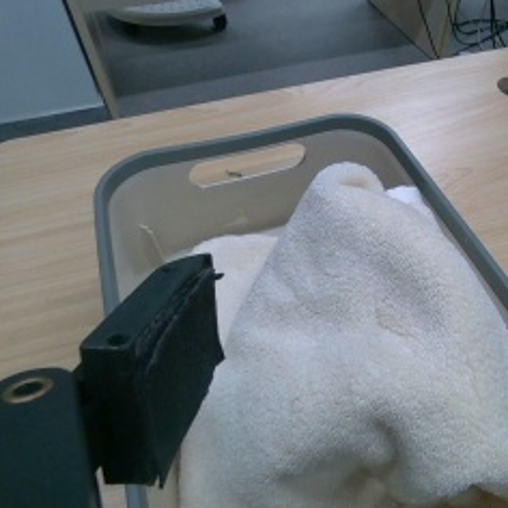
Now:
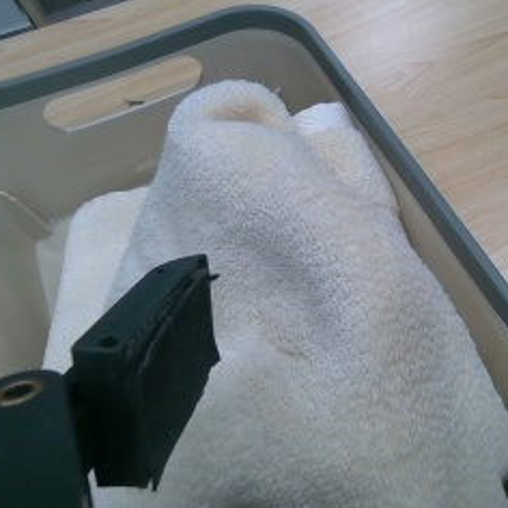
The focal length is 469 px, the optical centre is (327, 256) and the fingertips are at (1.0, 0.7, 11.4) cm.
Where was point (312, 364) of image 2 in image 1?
[418, 340]
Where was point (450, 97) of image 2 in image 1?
[485, 197]
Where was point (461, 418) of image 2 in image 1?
out of view
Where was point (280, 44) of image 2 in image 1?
[367, 142]
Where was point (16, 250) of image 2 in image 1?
[141, 270]
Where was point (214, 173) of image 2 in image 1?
[351, 217]
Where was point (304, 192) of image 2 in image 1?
[415, 233]
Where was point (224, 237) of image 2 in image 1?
[355, 259]
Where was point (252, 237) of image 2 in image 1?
[377, 259]
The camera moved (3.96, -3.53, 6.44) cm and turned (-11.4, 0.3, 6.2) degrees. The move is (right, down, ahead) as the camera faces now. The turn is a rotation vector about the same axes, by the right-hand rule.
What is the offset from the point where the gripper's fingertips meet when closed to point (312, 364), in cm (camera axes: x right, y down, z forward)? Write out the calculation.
In image 1: (418, 340)
Lens distortion: small
Corrected for the turn = (418, 340) rotated by (11.4, -0.3, -6.2) degrees = (418, 236)
Parallax in y = 236 - 364 = -128 px
Pixels from centre = 236 - 256 = -20 px
Depth = (focal length * move down - pixels from centre * move ahead) / parallax = (469 * (-3.53) - (-20) * 6.44) / (-128) = (-1655.57 - (-128.8)) / (-128) = -1526.77 / (-128) = 11.9 cm
Right of the camera = (x - centre x) * depth / focal length = (312 - 327) * 11.9 / 469 = -0.4 cm
Down from the camera = (y - centre y) * depth / focal length = (364 - 256) * 11.9 / 469 = 2.7 cm
Offset = (right, down, depth) - fingertips = (-0.4, 2.7, 11.9) - (1.0, 0.7, 11.4) = (-1.4, 2.0, 0.5) cm
If I closed now, would that point be between the fingertips? no
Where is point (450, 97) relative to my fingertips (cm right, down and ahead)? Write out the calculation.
In image 1: (485, 197)
Lens distortion: small
Corrected for the turn = (485, 197) rotated by (11.4, -0.3, -6.2) degrees = (477, 81)
Parallax in x = 477 - 450 = 27 px
Pixels from centre = 477 - 327 = 150 px
Depth = (focal length * move right - pixels from centre * move ahead) / parallax = (469 * 3.96 - 150 * 6.44) / 27 = (1857.24 - 966) / 27 = 891.24 / 27 = 33.0 cm
Right of the camera = (x - centre x) * depth / focal length = (450 - 327) * 33.0 / 469 = 8.7 cm
Down from the camera = (y - centre y) * depth / focal length = (97 - 256) * 33.0 / 469 = -11.2 cm
Offset = (right, down, depth) - fingertips = (8.7, -11.2, 33.0) - (1.0, 0.7, 11.4) = (7.7, -11.9, 21.6) cm
If I closed now, would that point be between the fingertips? no
